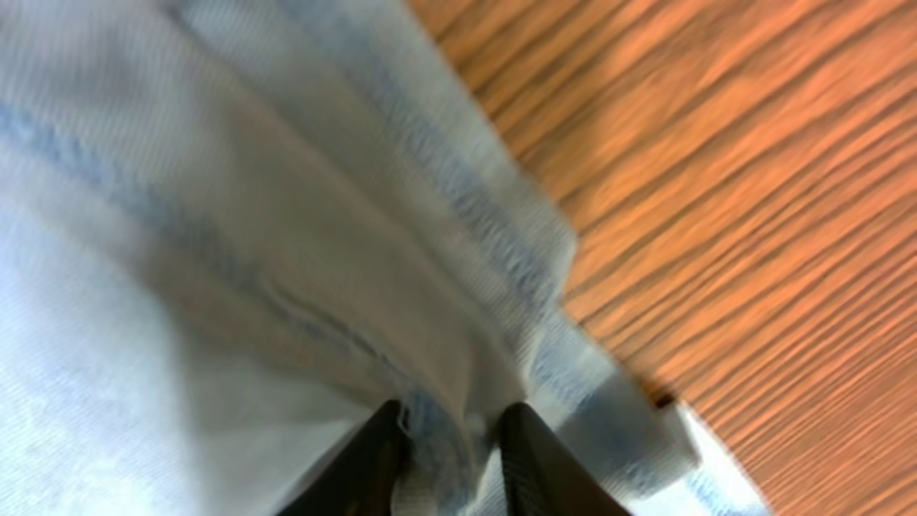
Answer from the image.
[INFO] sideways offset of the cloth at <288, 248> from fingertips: 3.2 cm left
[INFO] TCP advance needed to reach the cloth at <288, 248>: 1.1 cm
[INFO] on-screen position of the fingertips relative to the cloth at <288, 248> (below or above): below
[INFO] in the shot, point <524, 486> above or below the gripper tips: below
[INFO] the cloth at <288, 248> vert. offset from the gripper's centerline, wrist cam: 3.5 cm up
